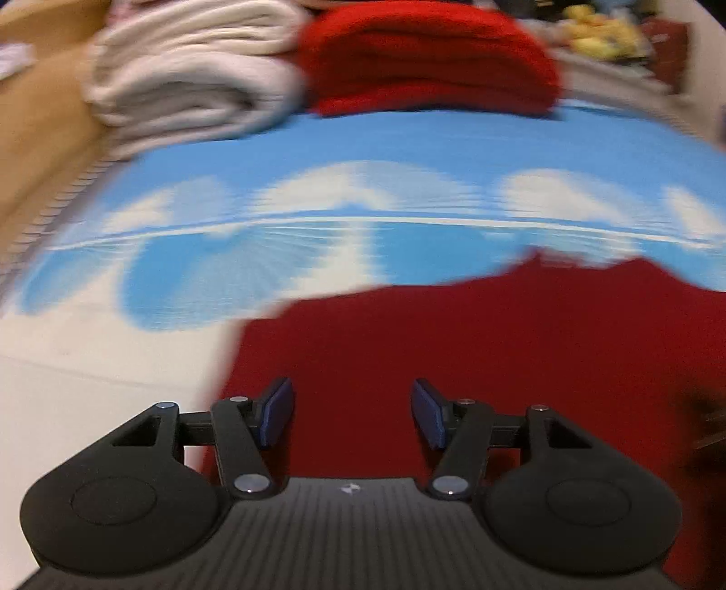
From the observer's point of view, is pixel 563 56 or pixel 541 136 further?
pixel 563 56

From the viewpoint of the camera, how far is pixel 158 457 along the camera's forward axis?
0.207 feet

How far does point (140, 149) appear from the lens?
0.660 metres

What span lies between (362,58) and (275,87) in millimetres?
180

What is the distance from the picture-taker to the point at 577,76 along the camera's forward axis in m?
0.824

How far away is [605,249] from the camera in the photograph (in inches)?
10.76

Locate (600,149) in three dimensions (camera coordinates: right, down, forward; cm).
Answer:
(46.7, -29.1, 46.6)

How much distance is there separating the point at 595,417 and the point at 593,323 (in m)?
0.072

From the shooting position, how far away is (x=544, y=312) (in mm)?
209

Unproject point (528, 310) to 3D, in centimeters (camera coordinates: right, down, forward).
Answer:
(12.0, 0.4, 21.1)

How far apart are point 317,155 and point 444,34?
1.177ft

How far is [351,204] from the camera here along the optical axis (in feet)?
1.190

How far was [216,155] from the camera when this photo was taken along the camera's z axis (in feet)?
1.824

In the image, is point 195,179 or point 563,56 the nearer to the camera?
point 195,179

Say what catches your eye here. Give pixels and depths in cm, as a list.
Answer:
- blue-and-white patterned sheet (318, 150): 49.5 cm
- folded bright red knit (427, 59): 52.4 cm
- dark red knitted garment (499, 336): 20.1 cm

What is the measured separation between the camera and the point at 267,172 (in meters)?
0.458

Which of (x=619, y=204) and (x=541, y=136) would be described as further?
(x=541, y=136)

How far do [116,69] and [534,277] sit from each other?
1006mm
